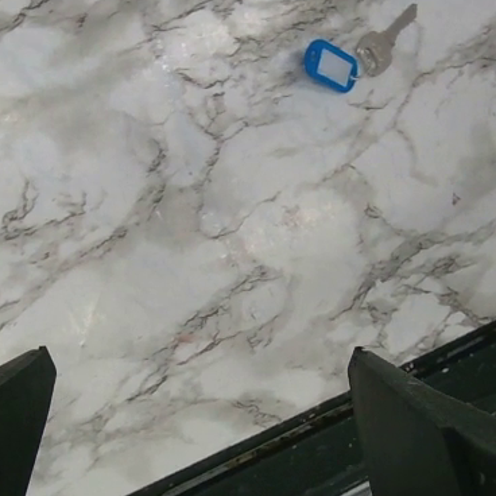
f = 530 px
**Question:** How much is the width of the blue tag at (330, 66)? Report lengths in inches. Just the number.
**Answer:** 0.9

